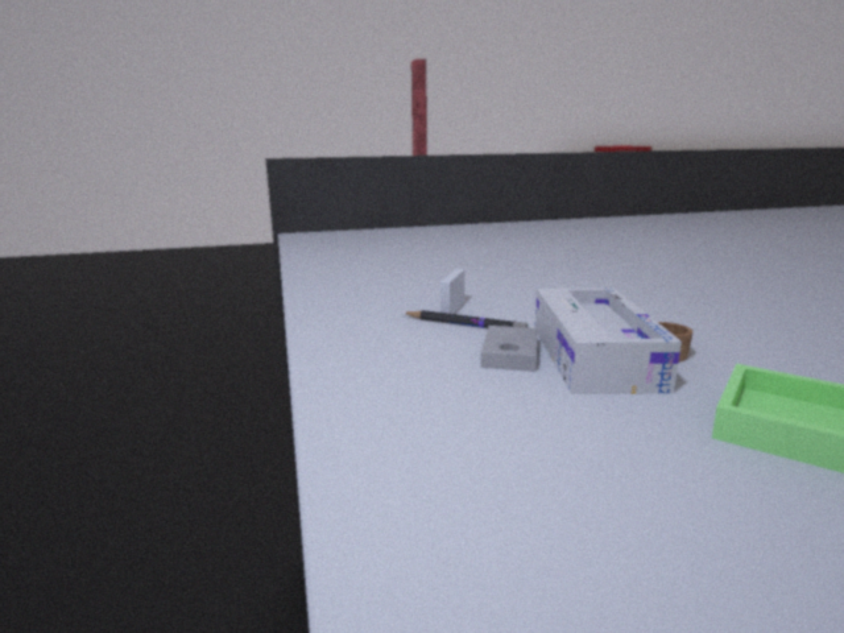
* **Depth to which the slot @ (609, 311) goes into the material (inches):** 0.5 in
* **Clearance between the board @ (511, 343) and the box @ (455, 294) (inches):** 2.5 in
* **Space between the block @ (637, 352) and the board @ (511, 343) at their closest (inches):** 0.2 in
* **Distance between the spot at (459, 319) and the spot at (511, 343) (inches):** 3.3 in
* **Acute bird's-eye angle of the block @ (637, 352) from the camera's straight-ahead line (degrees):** 0°
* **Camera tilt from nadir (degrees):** 72°
